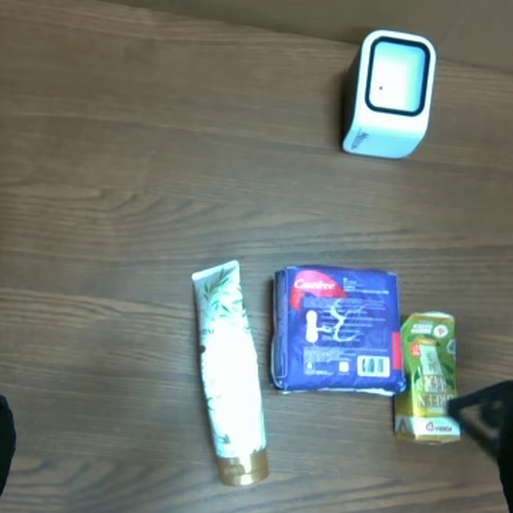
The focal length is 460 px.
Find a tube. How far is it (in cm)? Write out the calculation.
Position in the image: (225, 339)
Edge pixels: (217, 267), (242, 485)
Size in the image = sqrt((242 - 217)^2 + (485 - 267)^2) = 219 px
Actual size ≈ 20.9 cm
Depth = focal length * actual size / size in the image = 460 * 20.9 / 219 = 43.9 cm
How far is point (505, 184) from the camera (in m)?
0.604
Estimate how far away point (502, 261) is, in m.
0.576
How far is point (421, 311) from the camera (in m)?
0.542
